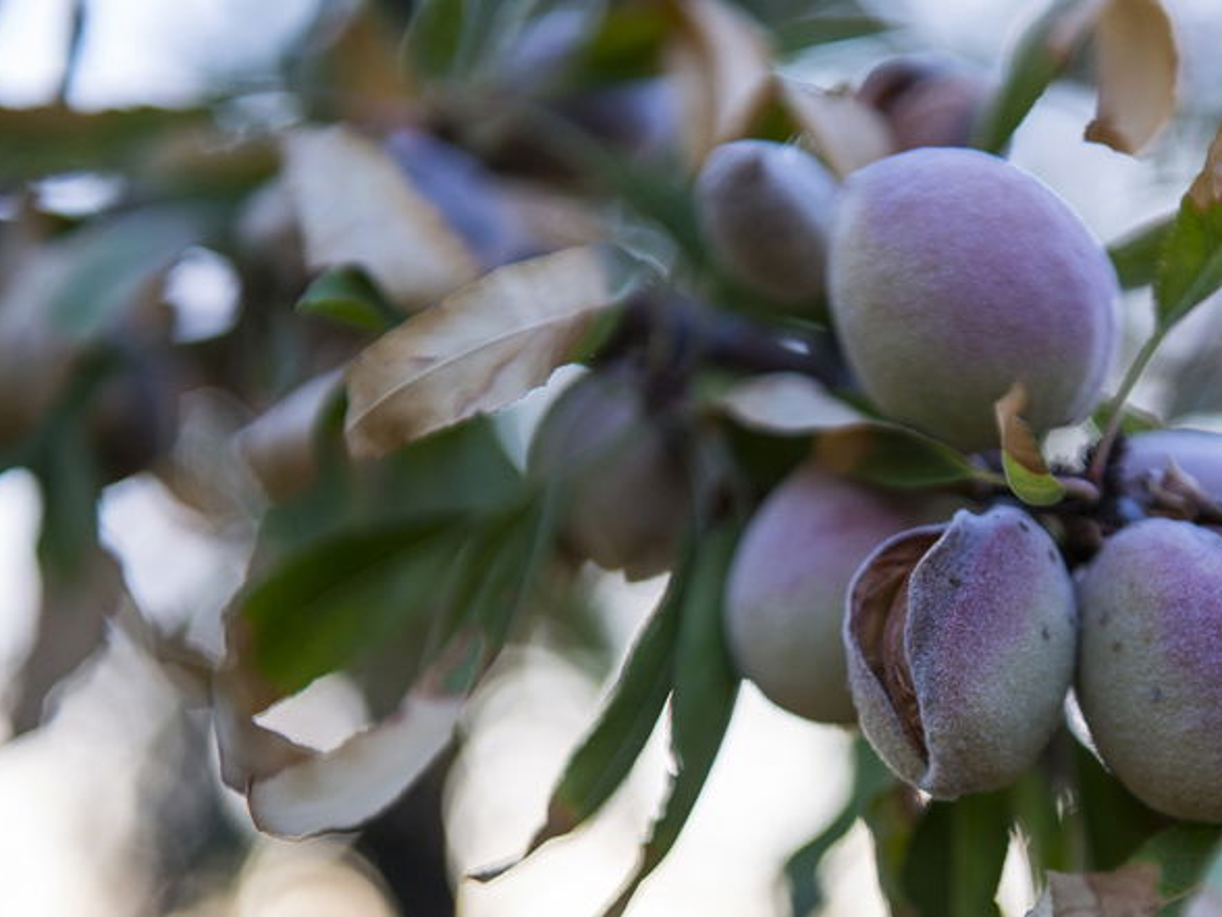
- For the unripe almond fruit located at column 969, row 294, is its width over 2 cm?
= Yes
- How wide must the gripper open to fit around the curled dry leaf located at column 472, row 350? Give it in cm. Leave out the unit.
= 1.5
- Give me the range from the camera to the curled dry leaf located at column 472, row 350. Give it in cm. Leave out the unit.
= 32.0
